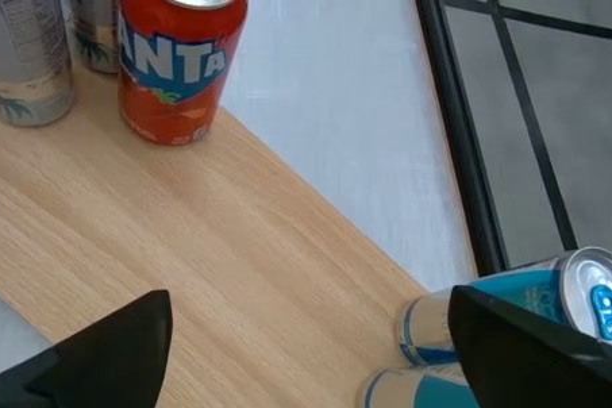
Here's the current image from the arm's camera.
Query: If you cut the photo vertically between the red can seen at <180, 34> and the silver Diet can seen at <580, 288>, would the silver Diet can seen at <580, 288> be on the left-hand piece? Return JSON.
Result: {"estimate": "no"}
Query: Dragging a cursor across the photo from the left edge to the right edge, which would it pass first, the silver Diet can seen at <580, 288> or the red can seen at <180, 34>? Return JSON.
Result: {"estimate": "the red can"}
